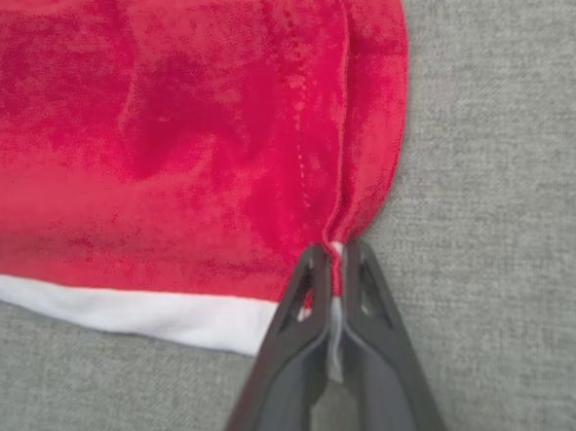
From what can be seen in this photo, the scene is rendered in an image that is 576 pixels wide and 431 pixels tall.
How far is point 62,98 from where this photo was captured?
115 mm

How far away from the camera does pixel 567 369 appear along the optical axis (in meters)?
0.083

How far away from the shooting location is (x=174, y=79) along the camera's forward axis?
99 mm

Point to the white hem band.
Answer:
[96,307]

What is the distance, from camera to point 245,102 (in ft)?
0.332

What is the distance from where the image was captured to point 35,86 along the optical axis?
0.113 m

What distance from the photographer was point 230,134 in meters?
0.104

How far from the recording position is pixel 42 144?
121mm

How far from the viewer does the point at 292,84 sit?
3.94 inches
